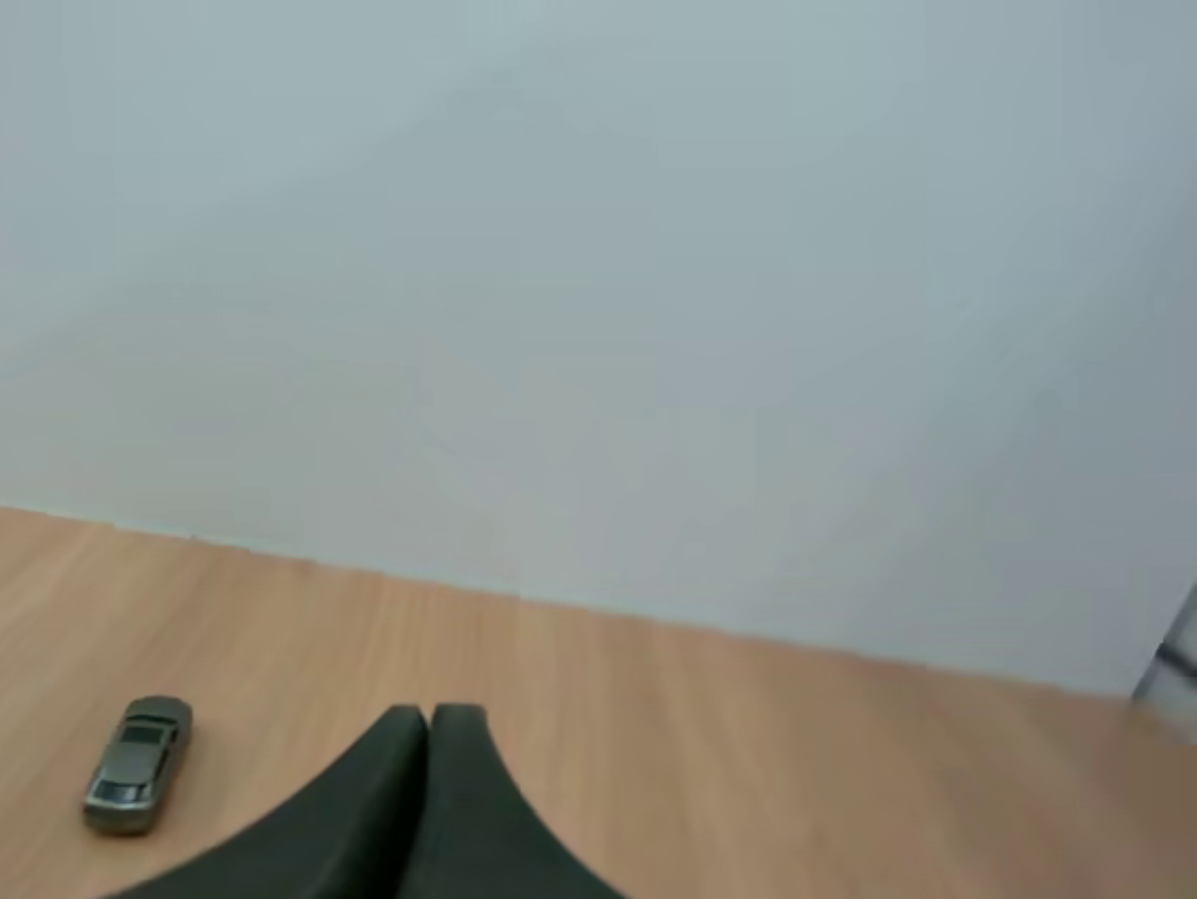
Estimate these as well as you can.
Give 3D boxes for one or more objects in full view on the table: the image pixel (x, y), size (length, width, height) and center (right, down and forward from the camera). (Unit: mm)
1. dark gray toy car: [130, 785]; [59, 26, 23]; [-172, 119, 289] mm

